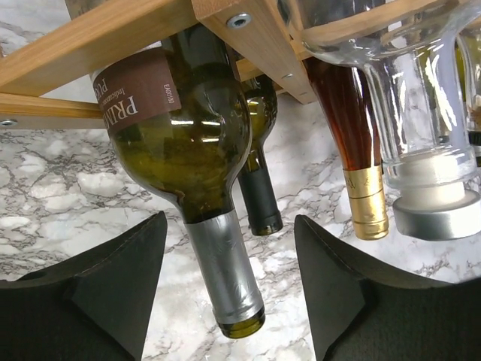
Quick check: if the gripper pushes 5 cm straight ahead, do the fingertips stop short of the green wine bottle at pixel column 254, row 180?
yes

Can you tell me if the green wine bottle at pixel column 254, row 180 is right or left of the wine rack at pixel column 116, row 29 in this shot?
right

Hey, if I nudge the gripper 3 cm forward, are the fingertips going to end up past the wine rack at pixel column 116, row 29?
yes

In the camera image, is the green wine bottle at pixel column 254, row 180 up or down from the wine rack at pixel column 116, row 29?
down

